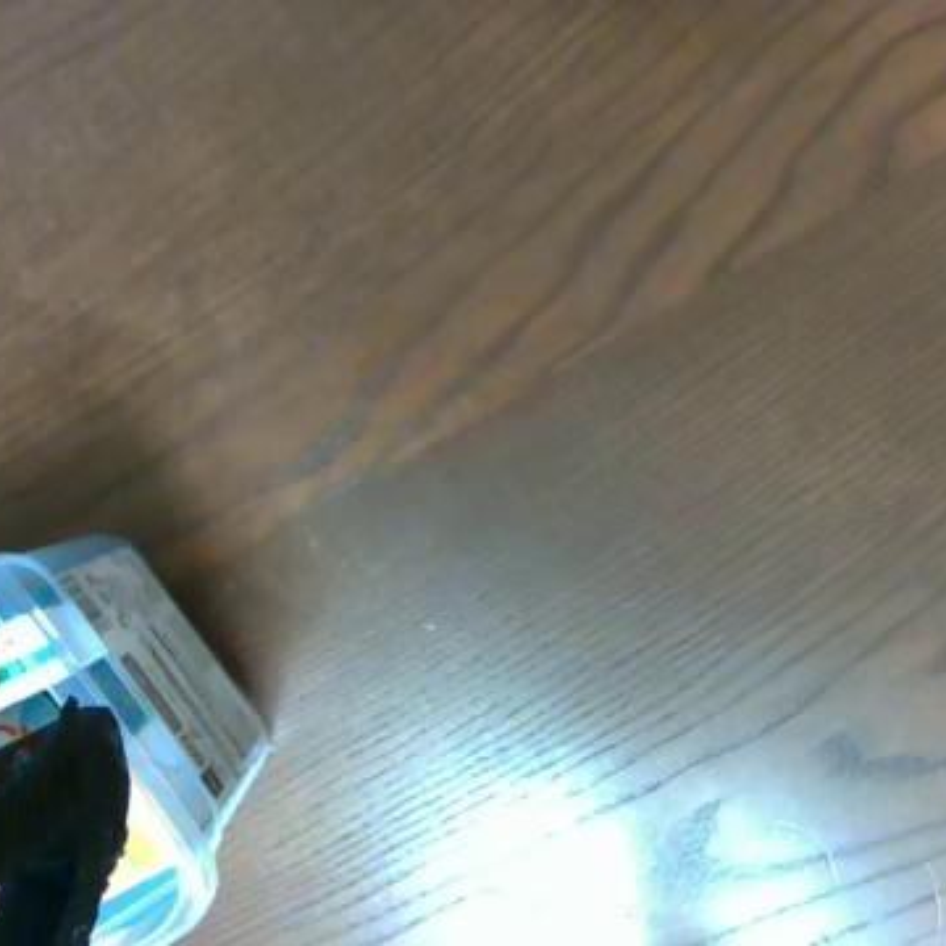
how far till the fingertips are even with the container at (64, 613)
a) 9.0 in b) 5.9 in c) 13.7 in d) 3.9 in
b

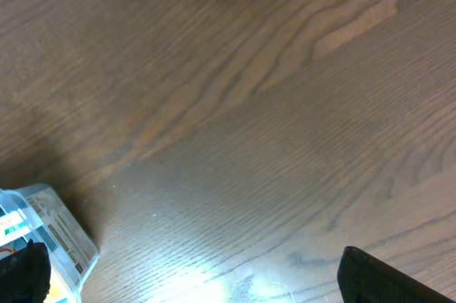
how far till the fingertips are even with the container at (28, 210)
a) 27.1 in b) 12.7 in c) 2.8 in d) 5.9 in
d

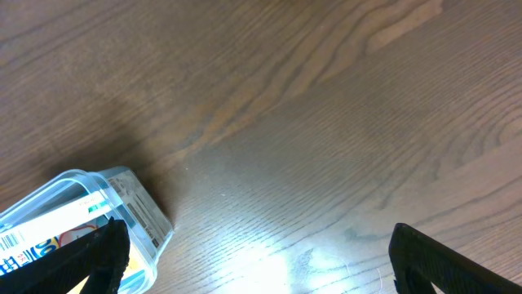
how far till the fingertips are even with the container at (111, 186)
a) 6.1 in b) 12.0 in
a

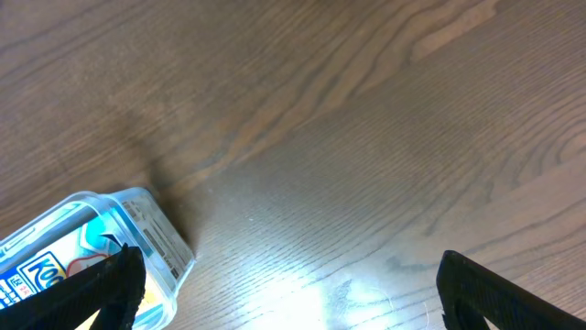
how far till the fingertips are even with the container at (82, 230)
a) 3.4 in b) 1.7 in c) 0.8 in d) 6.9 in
d

